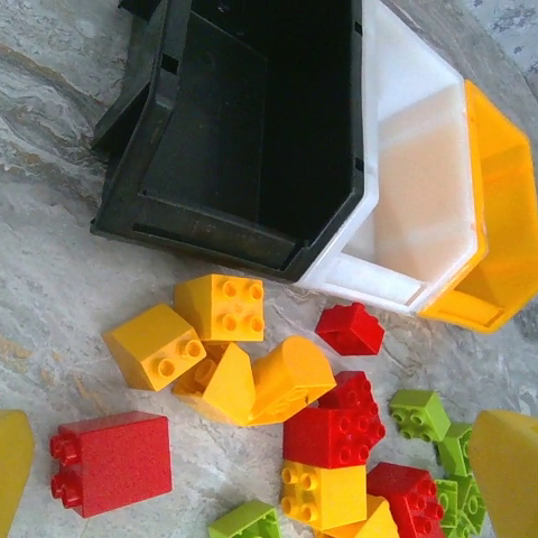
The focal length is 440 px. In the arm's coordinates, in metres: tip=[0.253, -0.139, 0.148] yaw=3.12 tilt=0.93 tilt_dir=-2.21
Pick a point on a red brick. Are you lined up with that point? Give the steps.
Red brick: pixel (110, 460)
Going straight down, the gripper lands at: (64, 409)
Error right in the image ≈ 0.011 m
Error up in the image ≈ -0.019 m
Image right, in the arm's axes = (cos(yaw), sin(yaw)) = (cos(3.12), sin(3.12)) = (-1.000, 0.022)
Image up, in the arm's axes = (-sin(yaw), cos(yaw)) = (-0.022, -1.000)
Move = error right × image right + error up × image up = 0.011 × (-1.000, 0.022) + (-0.019) × (-0.022, -1.000) = (-0.011, 0.019) m
Target = tip + move = (0.253, -0.139) + (-0.011, 0.019) = (0.242, -0.120) m
Length of the move = √((-0.011)² + 0.019²) = 0.022 m
Lined up (within 0.02 m)? 0.022 ≥ 0.02, so no
